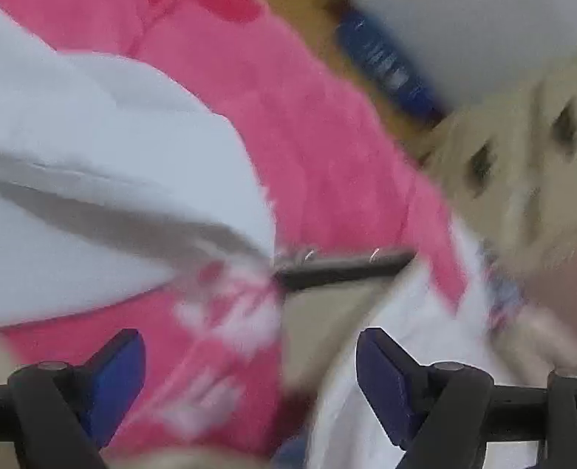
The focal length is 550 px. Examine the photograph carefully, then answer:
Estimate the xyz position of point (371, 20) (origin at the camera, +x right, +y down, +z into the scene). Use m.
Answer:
(0.207, -0.517, 1.262)

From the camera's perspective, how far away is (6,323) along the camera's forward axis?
0.210 meters

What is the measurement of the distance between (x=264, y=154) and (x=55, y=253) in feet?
0.498

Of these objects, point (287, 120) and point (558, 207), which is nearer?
point (287, 120)

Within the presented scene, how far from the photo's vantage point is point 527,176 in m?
0.817

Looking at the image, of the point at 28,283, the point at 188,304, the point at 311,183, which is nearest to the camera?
the point at 28,283

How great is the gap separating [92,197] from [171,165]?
3.5cm

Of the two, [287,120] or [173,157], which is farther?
[287,120]

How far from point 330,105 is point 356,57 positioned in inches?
37.24

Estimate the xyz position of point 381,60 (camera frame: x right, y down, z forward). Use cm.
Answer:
(22.4, -41.0, 125.7)

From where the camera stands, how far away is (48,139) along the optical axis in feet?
0.661

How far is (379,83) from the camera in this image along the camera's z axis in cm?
129.2

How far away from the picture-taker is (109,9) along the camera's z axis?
29.8 cm

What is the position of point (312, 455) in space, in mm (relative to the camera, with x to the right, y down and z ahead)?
(11, 89, 211)

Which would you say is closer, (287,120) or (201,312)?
(201,312)

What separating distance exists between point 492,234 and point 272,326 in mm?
597

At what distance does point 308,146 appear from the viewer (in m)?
0.363

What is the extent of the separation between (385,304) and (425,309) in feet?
0.098

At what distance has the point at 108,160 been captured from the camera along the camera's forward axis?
8.23 inches

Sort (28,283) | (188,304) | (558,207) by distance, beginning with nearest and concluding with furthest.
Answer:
(28,283) → (188,304) → (558,207)

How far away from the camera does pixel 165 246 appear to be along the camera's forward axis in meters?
0.262

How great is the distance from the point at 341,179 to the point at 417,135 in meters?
1.007

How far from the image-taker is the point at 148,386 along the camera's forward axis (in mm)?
246
